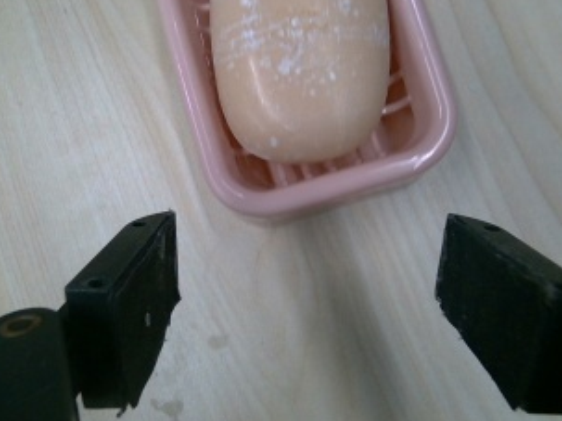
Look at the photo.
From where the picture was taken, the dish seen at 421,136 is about 13.3 centimeters away.
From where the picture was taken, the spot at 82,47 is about 17.3 centimeters away.
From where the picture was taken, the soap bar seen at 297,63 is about 12.1 centimeters away.
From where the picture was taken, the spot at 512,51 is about 16.5 centimeters away.
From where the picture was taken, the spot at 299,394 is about 15.6 centimeters away.
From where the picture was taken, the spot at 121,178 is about 16.7 centimeters away.
